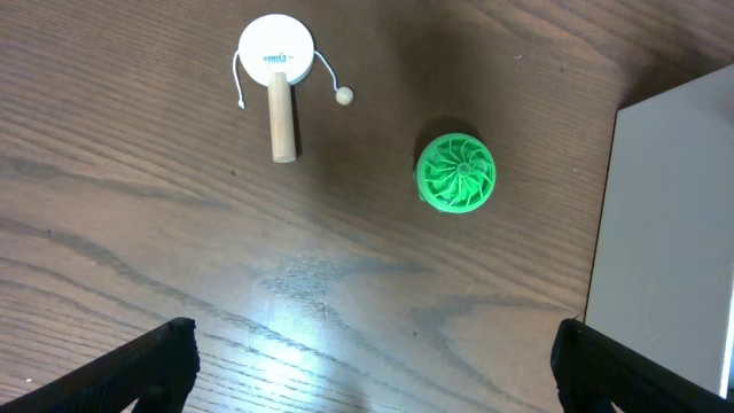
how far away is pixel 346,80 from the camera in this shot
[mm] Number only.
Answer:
262
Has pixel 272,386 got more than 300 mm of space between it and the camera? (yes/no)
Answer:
No.
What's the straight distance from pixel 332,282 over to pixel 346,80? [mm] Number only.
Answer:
141
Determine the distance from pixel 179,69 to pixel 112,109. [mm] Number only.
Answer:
52
